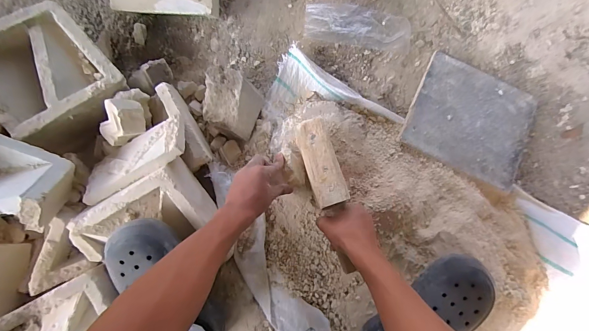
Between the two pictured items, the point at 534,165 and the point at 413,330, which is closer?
the point at 413,330

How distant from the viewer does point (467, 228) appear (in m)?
0.57

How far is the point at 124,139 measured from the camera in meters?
0.56

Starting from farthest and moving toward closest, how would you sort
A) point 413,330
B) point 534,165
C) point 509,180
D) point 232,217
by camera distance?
point 534,165 → point 509,180 → point 232,217 → point 413,330

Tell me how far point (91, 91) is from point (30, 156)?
141 millimetres

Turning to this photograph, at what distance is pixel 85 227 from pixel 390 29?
2.368ft

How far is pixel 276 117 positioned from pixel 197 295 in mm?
420

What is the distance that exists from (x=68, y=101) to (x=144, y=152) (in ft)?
0.52

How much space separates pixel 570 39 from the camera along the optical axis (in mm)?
692

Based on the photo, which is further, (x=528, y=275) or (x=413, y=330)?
(x=528, y=275)

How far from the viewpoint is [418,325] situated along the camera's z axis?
0.32 m

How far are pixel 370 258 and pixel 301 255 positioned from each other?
0.23 m

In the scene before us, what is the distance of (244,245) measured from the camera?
0.60m

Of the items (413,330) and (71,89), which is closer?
(413,330)

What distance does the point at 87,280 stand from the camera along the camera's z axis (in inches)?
18.96

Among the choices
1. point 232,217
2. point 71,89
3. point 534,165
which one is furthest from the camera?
point 534,165

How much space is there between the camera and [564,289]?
59.5 cm

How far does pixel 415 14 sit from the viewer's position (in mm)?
710

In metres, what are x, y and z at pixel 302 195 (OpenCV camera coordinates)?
(0.016, 0.058, 0.584)

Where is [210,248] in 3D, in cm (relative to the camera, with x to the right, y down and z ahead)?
(-10.0, 9.9, 35.8)

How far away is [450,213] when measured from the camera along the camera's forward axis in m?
0.58

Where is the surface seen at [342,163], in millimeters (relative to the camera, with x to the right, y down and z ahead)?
(93, -4, 587)

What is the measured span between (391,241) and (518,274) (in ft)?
0.86
